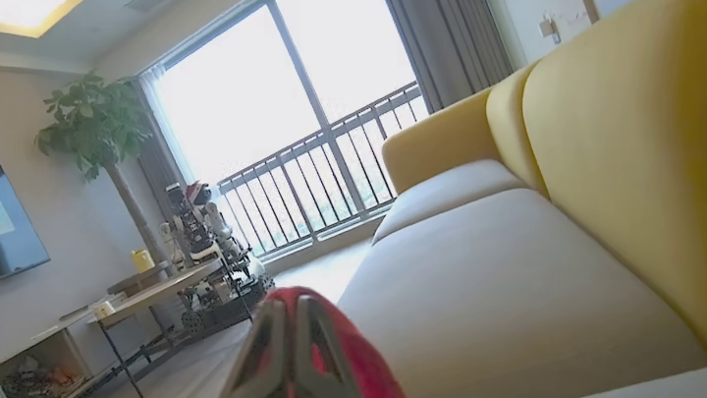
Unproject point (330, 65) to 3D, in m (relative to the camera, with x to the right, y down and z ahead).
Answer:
(-0.202, -1.082, 4.170)

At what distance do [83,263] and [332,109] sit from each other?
2321mm

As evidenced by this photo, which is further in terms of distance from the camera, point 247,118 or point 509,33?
point 247,118

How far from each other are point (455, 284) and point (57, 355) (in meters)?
2.492

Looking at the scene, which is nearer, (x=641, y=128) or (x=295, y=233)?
(x=641, y=128)

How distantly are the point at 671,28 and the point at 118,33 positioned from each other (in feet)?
14.400

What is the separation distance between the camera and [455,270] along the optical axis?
0.968 metres

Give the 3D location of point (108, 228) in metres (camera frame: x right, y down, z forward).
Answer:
(-1.873, 0.209, 3.513)

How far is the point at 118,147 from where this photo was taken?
3601 mm

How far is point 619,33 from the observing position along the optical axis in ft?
2.207

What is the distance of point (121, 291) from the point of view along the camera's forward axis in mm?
3012

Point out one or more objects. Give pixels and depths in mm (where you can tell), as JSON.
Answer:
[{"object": "tall window", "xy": [334, 64]}, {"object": "potted tree", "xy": [94, 124], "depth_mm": 3428}]

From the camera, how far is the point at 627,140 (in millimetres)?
679

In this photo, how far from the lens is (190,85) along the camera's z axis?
172.59 inches

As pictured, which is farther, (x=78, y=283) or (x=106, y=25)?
(x=106, y=25)

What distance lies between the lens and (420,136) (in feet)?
9.804

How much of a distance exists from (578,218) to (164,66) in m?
4.084

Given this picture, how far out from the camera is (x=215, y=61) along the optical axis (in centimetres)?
432.3
